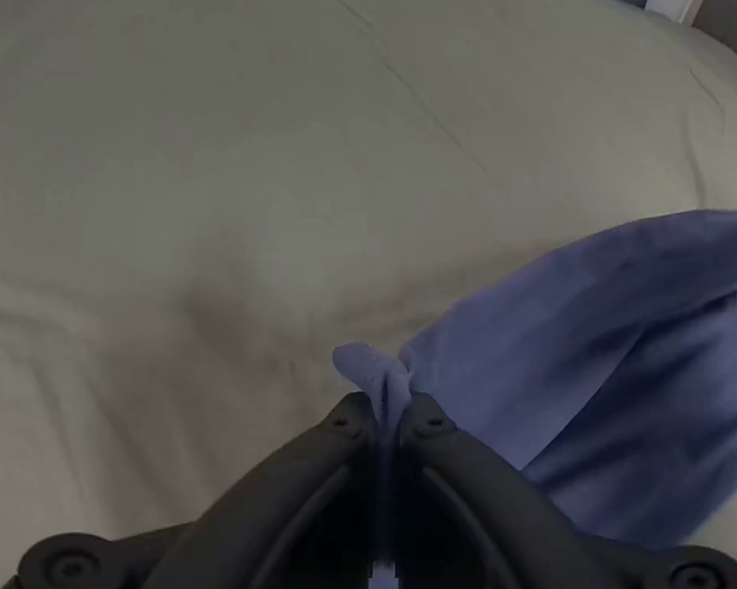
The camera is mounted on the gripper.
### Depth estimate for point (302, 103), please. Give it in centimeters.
42.5 centimeters

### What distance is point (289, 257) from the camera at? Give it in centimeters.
32.4 centimeters

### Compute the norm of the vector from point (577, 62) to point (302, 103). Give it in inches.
19.1 inches

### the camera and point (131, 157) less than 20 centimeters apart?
no

